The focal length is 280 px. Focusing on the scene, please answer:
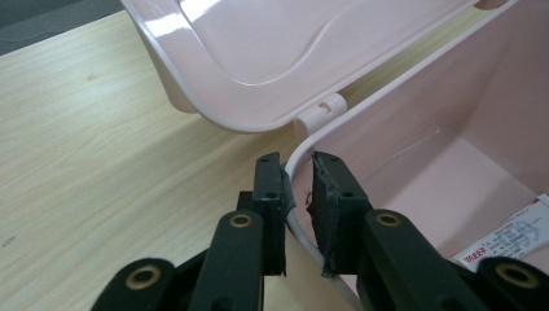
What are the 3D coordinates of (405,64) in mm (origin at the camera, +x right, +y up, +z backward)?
(145, 99, -304)

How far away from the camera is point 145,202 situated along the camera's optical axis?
8.47 inches

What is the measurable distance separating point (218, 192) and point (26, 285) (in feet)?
0.45

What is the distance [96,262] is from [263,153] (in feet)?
0.48

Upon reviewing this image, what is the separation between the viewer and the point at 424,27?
0.515 feet

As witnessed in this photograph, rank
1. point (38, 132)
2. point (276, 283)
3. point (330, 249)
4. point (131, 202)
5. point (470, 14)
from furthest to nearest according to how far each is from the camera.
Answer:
point (470, 14)
point (38, 132)
point (131, 202)
point (276, 283)
point (330, 249)

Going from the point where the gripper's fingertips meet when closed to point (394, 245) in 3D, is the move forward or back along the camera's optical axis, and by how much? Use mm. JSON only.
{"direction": "back", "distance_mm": 53}

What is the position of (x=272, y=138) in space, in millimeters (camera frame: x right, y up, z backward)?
(0, 15, -250)

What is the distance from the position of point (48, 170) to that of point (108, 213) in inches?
2.66

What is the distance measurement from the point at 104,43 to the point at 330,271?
13.25 inches

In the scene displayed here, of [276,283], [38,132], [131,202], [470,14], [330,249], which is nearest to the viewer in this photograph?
[330,249]

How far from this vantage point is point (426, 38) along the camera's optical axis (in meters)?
0.33

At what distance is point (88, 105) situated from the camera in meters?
0.26

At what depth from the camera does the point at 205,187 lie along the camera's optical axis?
8.80 inches

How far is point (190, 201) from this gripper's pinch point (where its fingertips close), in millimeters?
132

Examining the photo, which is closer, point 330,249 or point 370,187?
point 330,249

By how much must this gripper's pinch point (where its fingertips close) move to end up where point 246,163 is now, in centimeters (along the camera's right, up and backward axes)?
(-3.3, -0.1, -12.3)

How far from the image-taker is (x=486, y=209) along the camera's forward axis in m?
0.22

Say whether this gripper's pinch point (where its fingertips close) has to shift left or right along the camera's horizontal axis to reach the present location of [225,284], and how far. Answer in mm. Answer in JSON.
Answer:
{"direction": "left", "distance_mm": 19}

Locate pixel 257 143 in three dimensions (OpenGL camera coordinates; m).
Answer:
(-0.014, 0.010, -0.246)

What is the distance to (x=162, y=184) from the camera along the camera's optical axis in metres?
0.22

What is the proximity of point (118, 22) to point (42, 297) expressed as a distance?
28.2 cm

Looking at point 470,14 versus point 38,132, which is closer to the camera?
point 38,132

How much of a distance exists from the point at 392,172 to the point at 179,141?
18.3 cm

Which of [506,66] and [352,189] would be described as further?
[506,66]

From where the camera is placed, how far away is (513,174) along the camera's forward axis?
0.23m

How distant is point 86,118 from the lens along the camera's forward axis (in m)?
0.25
